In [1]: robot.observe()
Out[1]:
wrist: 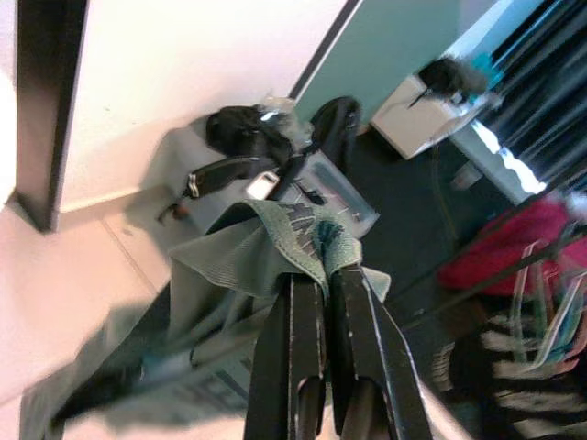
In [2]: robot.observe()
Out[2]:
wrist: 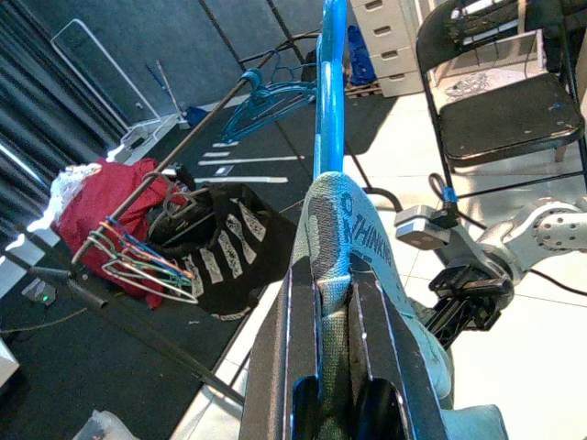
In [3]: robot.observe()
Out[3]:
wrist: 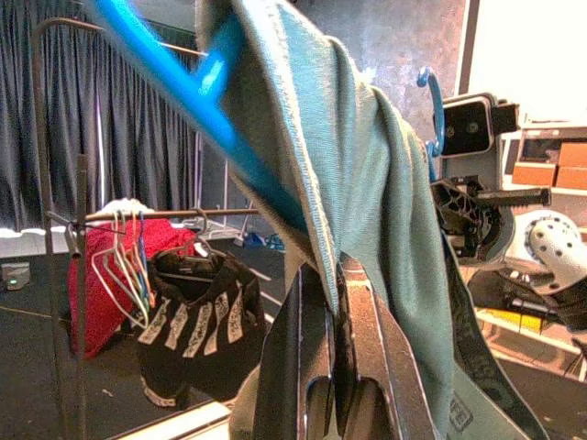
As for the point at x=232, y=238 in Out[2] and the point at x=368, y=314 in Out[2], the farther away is the point at x=232, y=238 in Out[2].
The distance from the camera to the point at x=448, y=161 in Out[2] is 118.5 cm.
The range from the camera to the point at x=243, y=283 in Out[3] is 92.4 cm.
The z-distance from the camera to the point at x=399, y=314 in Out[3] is 12.8 cm.
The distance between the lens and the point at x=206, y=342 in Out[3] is 93.3 cm.
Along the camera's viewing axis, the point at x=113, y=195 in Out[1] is 100.2 cm out.
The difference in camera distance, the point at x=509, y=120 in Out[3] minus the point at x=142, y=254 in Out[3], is -59.0 cm.
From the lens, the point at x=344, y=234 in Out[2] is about 10.0 cm away.
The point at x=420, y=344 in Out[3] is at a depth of 12.7 cm.
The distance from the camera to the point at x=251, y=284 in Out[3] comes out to 92.0 cm.
